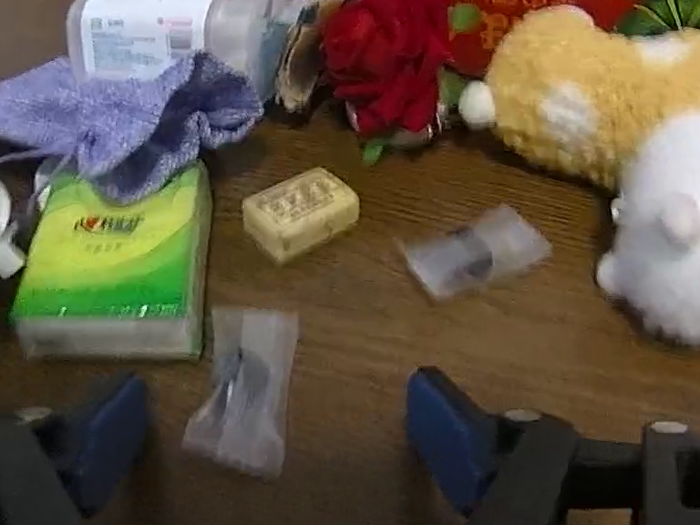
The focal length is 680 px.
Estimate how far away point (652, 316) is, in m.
0.17
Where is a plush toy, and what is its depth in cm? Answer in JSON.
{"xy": [651, 149], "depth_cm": 18.7}
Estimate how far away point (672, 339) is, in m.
0.18
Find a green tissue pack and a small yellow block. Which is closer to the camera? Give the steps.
Green tissue pack: pixel (118, 272), depth: about 18.1 cm
Small yellow block: pixel (303, 213), depth: about 21.4 cm
Depths: 18.1 < 21.4
Closer: green tissue pack
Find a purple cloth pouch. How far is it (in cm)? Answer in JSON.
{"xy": [113, 112], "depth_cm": 20.0}
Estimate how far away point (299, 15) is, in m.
0.23
